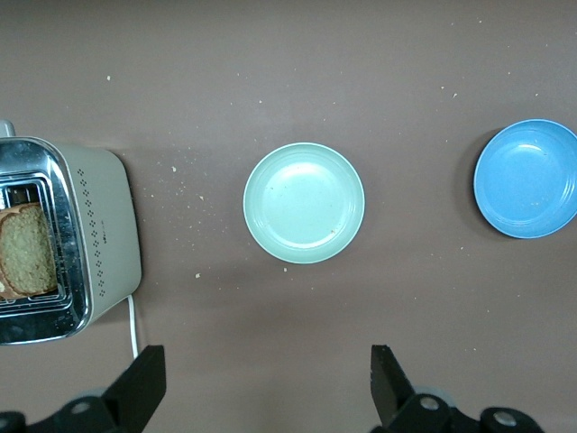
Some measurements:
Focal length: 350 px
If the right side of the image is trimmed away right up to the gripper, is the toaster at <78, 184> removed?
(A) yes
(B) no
(B)
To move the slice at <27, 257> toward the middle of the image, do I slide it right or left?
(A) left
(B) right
(B)
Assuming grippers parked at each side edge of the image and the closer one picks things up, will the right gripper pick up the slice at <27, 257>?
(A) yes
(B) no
(B)
